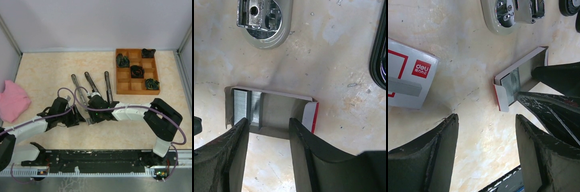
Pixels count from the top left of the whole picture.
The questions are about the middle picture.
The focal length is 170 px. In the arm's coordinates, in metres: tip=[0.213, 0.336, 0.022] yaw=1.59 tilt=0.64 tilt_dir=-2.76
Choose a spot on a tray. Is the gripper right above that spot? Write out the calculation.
Tray: at (277, 108)
Going straight down, the gripper lands at: (271, 118)
Error right in the image ≈ 0.005 m
Error up in the image ≈ 0.010 m
Image right, in the arm's axes = (cos(yaw), sin(yaw)) = (cos(1.59), sin(1.59)) = (-0.019, 1.000)
Image up, in the arm's axes = (-sin(yaw), cos(yaw)) = (-1.000, -0.019)
Move = error right × image right + error up × image up = 0.005 × (-0.019, 1.000) + 0.010 × (-1.000, -0.019) = (-0.010, 0.005) m
Goal = tip + move = (0.213, 0.336) + (-0.010, 0.005) = (0.203, 0.341) m
Length of the move = √((-0.010)² + 0.005²) = 0.011 m
Lined up (within 0.02 m)? 0.011 < 0.02, so yes
